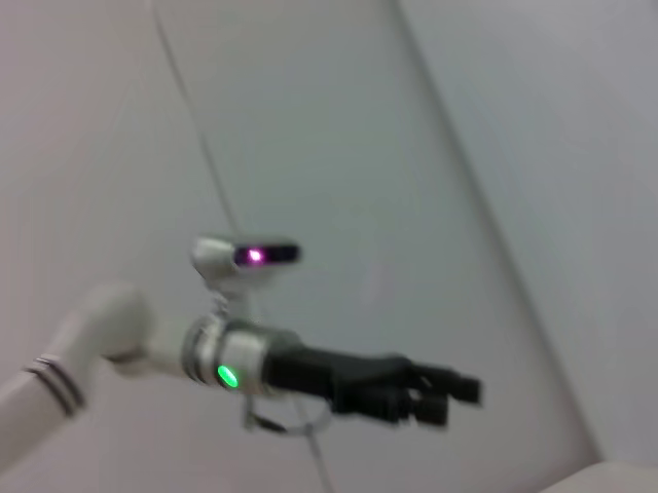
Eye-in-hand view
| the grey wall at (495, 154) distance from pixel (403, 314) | 25 centimeters |
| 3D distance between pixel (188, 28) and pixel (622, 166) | 61 centimeters |
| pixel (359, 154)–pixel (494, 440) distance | 44 centimeters |
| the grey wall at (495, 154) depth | 84 centimeters |
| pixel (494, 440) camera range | 85 centimeters |
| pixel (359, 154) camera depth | 90 centimeters |
